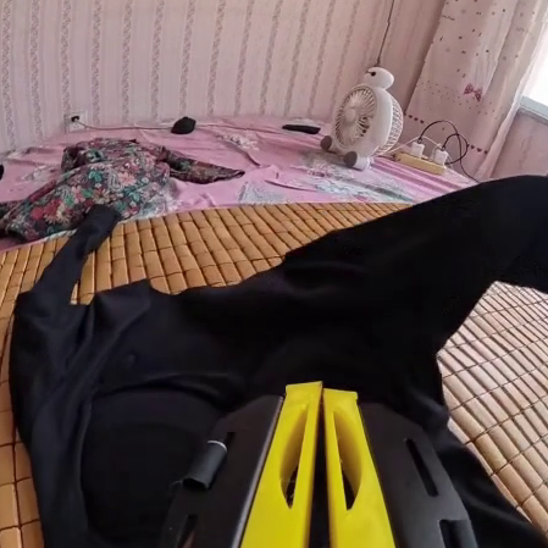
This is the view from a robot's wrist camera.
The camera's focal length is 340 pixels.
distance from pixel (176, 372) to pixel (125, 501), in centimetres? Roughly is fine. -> around 16 centimetres
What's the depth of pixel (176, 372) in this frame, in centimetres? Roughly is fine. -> around 38 centimetres
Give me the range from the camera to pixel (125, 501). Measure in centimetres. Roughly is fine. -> around 24 centimetres
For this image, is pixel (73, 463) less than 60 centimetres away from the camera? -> yep
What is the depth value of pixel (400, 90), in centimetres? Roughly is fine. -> around 244 centimetres
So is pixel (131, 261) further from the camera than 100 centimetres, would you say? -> nope
